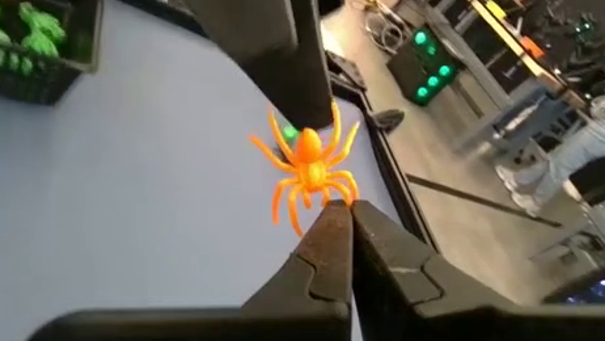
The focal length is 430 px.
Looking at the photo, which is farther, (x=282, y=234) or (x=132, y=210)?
(x=282, y=234)

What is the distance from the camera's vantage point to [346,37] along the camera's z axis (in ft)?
11.546

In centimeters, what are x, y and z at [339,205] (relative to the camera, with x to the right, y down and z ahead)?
(0.9, 0.8, 10.2)

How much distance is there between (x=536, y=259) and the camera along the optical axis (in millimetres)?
2918

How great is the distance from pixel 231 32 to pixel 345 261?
5.5 cm

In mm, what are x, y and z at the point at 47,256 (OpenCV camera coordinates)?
(-136, 46, 227)

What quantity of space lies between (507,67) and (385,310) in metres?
3.560

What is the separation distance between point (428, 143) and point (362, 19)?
1.666m

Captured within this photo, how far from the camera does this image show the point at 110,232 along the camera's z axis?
25.7 cm

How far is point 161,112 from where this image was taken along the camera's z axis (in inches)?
13.75

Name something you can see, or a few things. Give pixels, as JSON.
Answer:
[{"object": "spider", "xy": [307, 164]}]

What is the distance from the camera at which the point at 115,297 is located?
0.237 metres

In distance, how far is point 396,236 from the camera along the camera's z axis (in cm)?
8.2

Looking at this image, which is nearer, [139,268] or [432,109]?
[139,268]

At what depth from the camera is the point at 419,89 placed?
3.367m

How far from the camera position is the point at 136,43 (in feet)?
1.265

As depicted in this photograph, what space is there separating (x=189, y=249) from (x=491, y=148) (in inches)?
147.35
